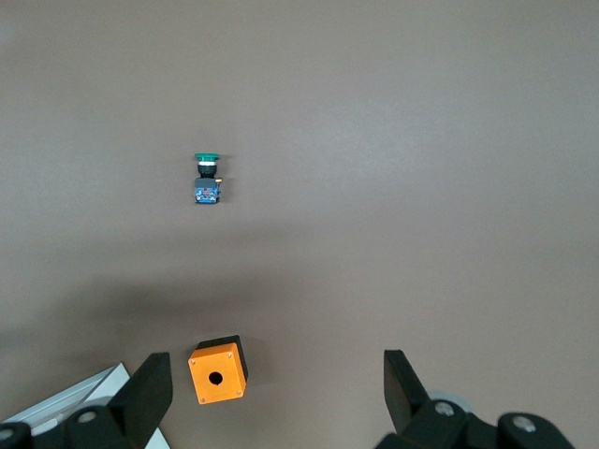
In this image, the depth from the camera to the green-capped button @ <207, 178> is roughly fifty-seven centimetres.
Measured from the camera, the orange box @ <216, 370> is fifty-seven centimetres away.
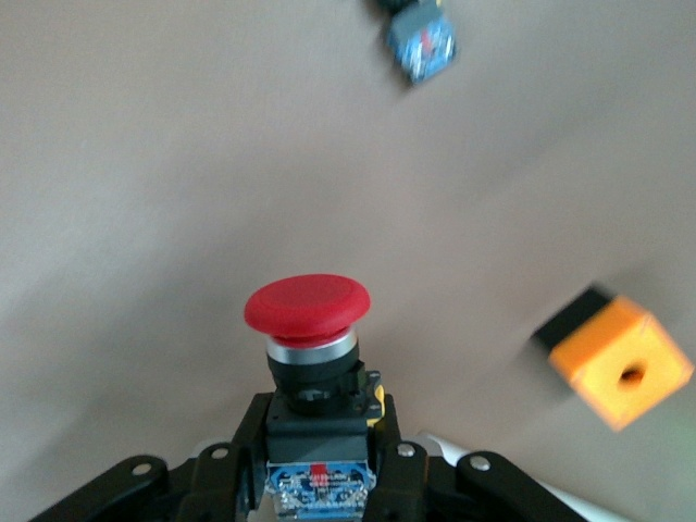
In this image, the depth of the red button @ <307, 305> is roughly thirteen centimetres.
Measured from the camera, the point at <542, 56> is twenty-nine centimetres away.
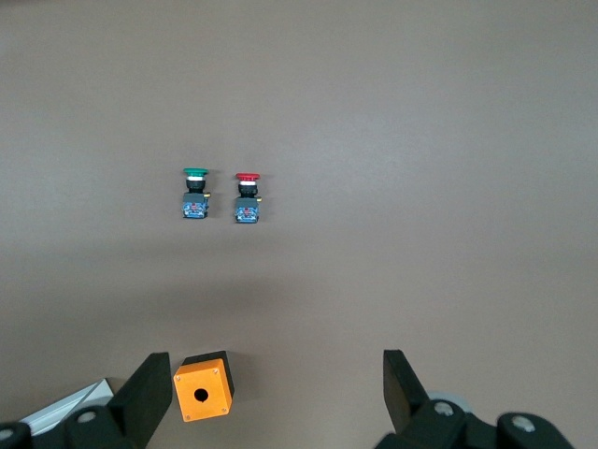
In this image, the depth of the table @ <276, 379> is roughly sixty-three centimetres.
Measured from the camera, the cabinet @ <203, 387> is fifty-six centimetres away.
